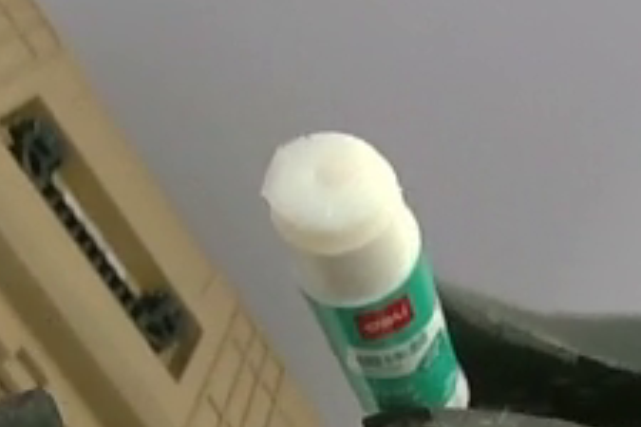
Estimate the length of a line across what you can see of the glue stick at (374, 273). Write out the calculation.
Real size ≈ 1.7 cm
Endpoints: (309, 301), (422, 254)
Size in pixels = √((422 - 309)² + (301 - 254)²) = 122 px
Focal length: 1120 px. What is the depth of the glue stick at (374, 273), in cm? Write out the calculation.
Distance = focal length · real size / size in pixels = 1120 · 1.7 / 122 = 15.6 cm
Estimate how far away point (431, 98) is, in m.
0.812
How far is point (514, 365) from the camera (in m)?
0.227
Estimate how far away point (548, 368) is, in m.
0.231
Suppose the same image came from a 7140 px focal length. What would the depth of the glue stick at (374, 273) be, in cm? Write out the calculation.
Distance = focal length · real size / size in pixels = 7140 · 1.7 / 122 = 99.5 cm
